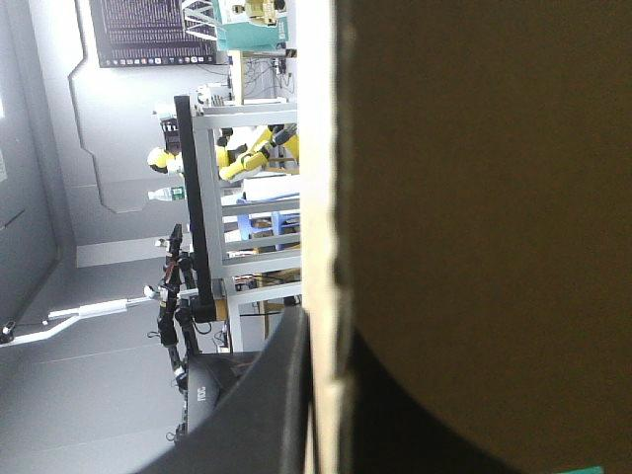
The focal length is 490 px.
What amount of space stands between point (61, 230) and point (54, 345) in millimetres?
1698

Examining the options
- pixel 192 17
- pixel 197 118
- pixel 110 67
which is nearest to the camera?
pixel 197 118

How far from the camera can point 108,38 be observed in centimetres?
492.5

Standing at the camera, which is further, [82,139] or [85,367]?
[82,139]

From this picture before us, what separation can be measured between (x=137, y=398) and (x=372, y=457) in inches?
148.39

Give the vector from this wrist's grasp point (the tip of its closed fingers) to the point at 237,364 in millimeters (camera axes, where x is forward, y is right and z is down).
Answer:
(1744, -285, 549)

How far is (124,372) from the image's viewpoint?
3612 mm

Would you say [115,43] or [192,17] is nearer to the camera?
[192,17]

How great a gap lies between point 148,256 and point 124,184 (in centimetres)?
83.7

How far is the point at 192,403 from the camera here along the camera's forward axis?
1875mm

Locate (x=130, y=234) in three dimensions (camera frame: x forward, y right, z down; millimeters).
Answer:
(5520, -2038, 247)

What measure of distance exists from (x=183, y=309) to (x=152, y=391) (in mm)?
1698

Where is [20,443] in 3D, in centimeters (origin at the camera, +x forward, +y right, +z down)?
(307.8, -182.3, 144.8)

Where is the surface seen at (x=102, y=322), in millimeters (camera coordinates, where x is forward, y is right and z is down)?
(4103, -1748, 917)

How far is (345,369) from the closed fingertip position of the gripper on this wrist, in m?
0.035

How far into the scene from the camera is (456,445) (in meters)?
0.064

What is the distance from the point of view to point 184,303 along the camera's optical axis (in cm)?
213.4

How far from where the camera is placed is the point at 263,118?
2.068 meters

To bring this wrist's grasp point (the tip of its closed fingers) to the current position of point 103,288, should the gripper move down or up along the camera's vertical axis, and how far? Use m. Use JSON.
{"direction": "down", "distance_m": 0.732}

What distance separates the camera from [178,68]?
5.142m

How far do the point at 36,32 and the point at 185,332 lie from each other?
403.1 centimetres

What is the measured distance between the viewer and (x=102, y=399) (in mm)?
3387

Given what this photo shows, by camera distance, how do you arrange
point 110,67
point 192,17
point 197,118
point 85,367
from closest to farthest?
1. point 197,118
2. point 192,17
3. point 85,367
4. point 110,67

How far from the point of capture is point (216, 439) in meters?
0.065

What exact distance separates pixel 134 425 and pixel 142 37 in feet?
12.096

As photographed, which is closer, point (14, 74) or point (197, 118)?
point (197, 118)

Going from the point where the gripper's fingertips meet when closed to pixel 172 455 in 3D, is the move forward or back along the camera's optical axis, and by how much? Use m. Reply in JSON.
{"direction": "back", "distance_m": 0.058}
